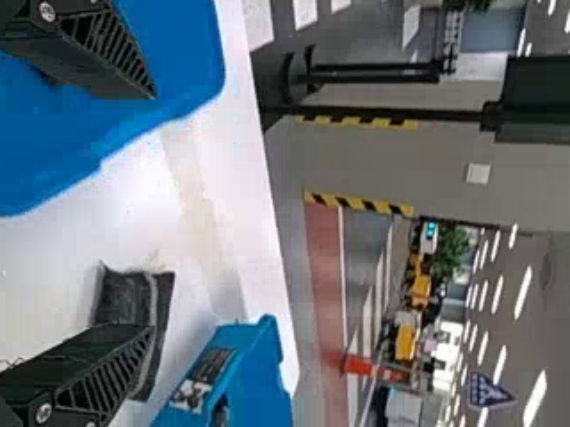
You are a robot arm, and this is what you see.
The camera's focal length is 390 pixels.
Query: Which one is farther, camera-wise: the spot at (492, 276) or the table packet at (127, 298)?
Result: the spot at (492, 276)
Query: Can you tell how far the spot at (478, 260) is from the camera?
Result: roughly 984.3 centimeters
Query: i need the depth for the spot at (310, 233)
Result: roughly 321.4 centimeters
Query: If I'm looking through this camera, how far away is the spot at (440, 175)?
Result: roughly 237.4 centimeters
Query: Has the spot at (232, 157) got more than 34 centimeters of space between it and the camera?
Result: yes
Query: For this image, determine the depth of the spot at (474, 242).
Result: roughly 990.2 centimeters
